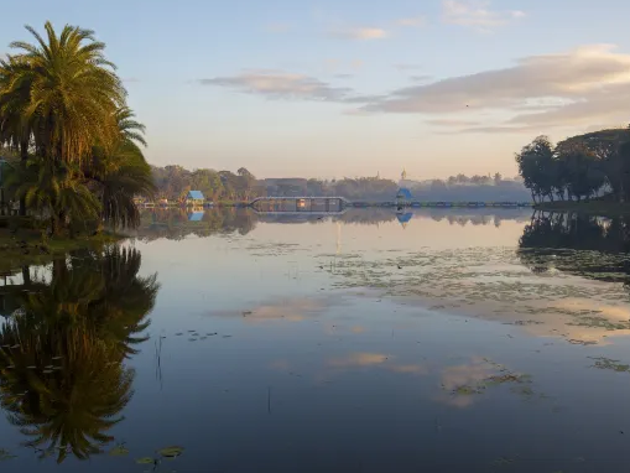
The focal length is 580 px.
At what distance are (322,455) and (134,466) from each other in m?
2.94

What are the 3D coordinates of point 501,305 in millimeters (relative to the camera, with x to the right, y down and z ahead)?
(7260, 2669, 22215)

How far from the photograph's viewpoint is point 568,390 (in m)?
12.4

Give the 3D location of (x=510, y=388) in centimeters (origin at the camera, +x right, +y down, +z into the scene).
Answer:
(430, 333, 1257)

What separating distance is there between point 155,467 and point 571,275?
87.1ft

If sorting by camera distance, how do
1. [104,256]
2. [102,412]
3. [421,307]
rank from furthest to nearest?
[104,256] > [421,307] > [102,412]

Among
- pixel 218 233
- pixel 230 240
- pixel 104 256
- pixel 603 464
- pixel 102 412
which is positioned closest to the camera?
pixel 603 464

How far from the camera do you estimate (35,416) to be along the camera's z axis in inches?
445

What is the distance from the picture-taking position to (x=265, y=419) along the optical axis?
36.3 feet

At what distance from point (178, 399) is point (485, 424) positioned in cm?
622

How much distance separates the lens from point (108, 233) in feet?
185

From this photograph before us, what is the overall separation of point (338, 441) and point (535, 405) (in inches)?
170

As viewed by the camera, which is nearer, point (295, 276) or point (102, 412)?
point (102, 412)

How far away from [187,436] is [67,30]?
138ft

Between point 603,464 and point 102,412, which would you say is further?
point 102,412

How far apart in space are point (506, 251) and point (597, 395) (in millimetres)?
33659

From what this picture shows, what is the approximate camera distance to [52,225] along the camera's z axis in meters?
45.9

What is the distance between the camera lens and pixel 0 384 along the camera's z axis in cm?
1317

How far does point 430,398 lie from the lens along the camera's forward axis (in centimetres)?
1205

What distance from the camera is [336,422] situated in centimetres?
1080

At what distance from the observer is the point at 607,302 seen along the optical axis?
22.4 m

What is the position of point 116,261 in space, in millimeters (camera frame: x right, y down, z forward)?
(-12129, 1562, 36216)

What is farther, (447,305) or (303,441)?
(447,305)
